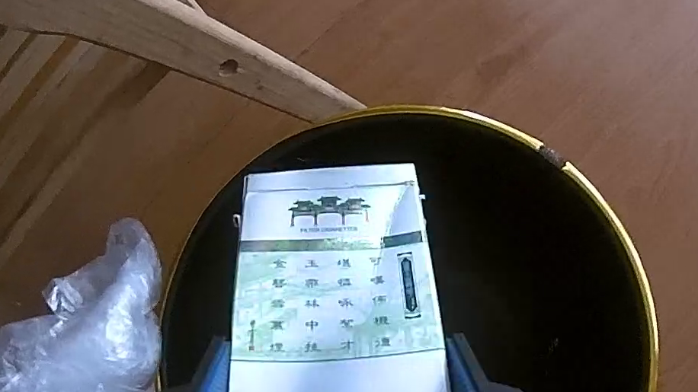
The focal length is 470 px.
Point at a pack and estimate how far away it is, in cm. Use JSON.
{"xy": [341, 331], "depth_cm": 12.6}
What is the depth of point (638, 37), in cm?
44.9
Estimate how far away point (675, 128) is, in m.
0.42
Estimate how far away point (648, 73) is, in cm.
44.0
